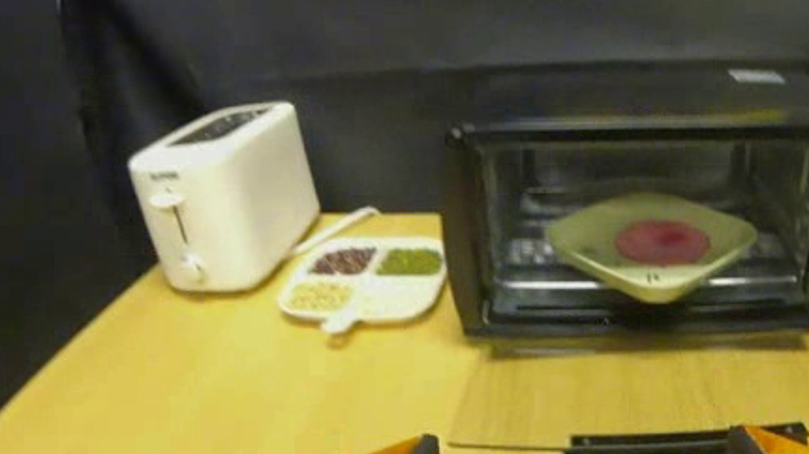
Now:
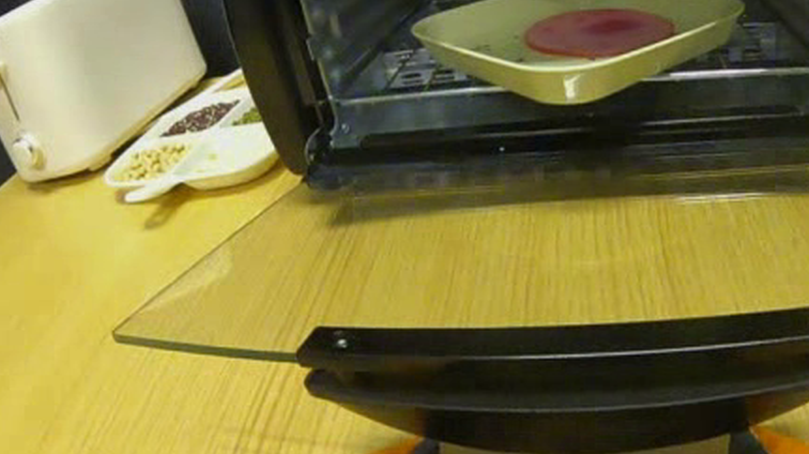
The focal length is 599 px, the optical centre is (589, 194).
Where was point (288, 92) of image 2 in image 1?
[475, 279]
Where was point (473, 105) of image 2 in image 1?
[589, 293]
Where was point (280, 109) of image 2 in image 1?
[468, 288]
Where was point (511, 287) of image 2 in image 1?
[622, 404]
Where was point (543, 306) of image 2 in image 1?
[642, 415]
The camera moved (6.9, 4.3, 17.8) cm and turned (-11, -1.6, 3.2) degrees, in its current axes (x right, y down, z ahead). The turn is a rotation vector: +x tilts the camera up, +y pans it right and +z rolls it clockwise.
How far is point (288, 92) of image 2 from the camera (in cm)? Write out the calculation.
Same point in image 1: (475, 279)
Lens distortion: too large to triangulate
Depth ≈ 24.8 cm
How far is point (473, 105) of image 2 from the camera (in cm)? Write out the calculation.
Same point in image 1: (589, 293)
Lens distortion: too large to triangulate
Depth ≈ 26.9 cm
